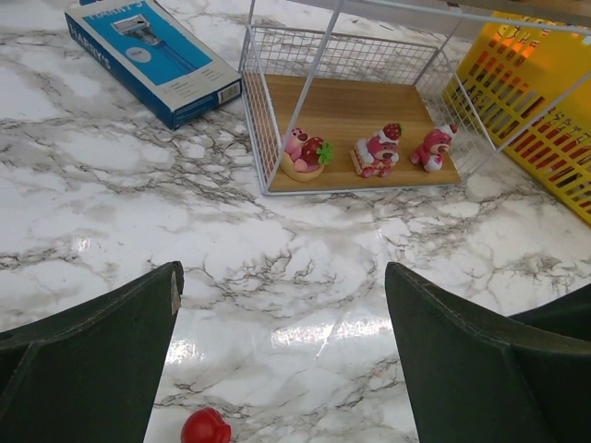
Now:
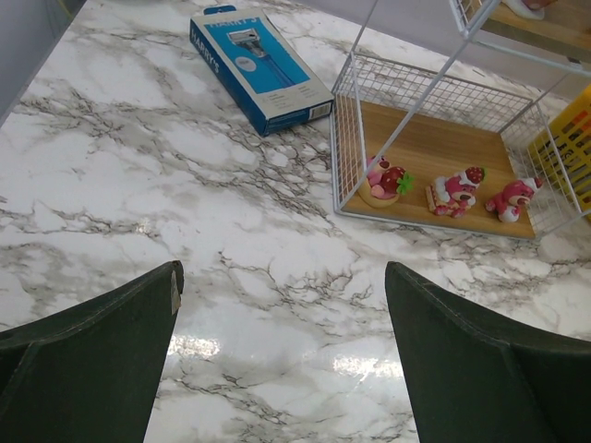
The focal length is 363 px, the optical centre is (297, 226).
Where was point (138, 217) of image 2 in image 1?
[49, 242]
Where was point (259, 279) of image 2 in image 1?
[195, 279]
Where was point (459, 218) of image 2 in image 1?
[387, 176]
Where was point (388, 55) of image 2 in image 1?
[292, 23]
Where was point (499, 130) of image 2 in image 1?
[413, 82]
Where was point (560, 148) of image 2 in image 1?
[470, 90]
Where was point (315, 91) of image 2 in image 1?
[220, 73]
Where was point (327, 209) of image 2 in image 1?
[254, 192]
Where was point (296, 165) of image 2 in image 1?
[215, 154]
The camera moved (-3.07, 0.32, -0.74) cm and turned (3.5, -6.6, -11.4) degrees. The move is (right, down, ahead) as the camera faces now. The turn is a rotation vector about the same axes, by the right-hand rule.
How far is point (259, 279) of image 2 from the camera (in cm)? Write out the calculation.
In image 1: (195, 279)
Lens distortion: small
Without the rotation = (195, 279) rotated by (-3.5, 6.6, 11.4) degrees = (228, 283)
Parallax in x = 228 - 259 = -31 px
Pixels from centre = 228 - 297 = -69 px
Depth = (focal length * move right - pixels from centre * move ahead) / parallax = (363 * (-3.07) - (-69) * (-0.74)) / (-31) = (-1114.41 - 51.06) / (-31) = -1165.47 / (-31) = 37.6 cm
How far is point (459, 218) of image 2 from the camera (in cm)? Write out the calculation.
In image 1: (387, 176)
Lens distortion: small
Without the rotation = (387, 176) rotated by (-3.5, 6.6, 11.4) degrees = (438, 220)
Parallax in x = 438 - 459 = -21 px
Pixels from centre = 438 - 297 = 141 px
Depth = (focal length * move right - pixels from centre * move ahead) / parallax = (363 * (-3.07) - 141 * (-0.74)) / (-21) = (-1114.41 - (-104.34)) / (-21) = -1010.07 / (-21) = 48.1 cm
